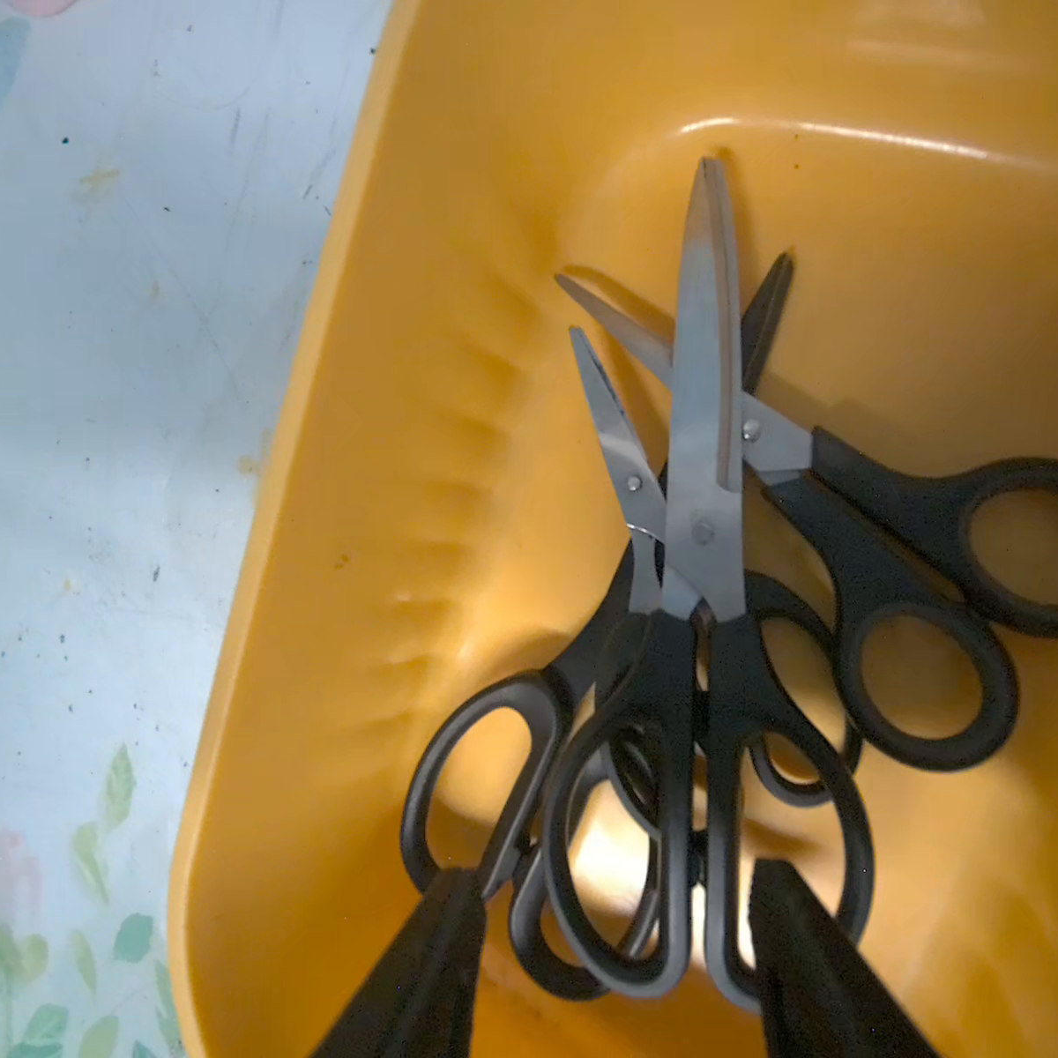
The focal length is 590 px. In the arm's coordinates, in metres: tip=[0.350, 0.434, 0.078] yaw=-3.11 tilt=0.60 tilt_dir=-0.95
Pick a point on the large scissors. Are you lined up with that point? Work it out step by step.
Large scissors: pixel (834, 490)
Spot straight below the gripper: (662, 790)
Gap right in the picture ≈ 0.036 m
Gap up in the picture ≈ 0.063 m
Picture right, in the arm's axes = (cos(yaw), sin(yaw)) = (cos(-3.11), sin(-3.11)) = (-1.000, -0.032)
Picture up, in the arm's axes = (-sin(yaw), cos(yaw)) = (0.032, -1.000)
Move = gap right × picture right + gap up × picture up = 0.036 × (-1.000, -0.032) + 0.063 × (0.032, -1.000) = (-0.034, -0.064) m
New position = tip + move = (0.350, 0.434) + (-0.034, -0.064) = (0.316, 0.370) m
Distance to move = √((-0.034)² + (-0.064)²) = 0.072 m
Lined up (within 0.02 m)? 0.072 ≥ 0.02, so no
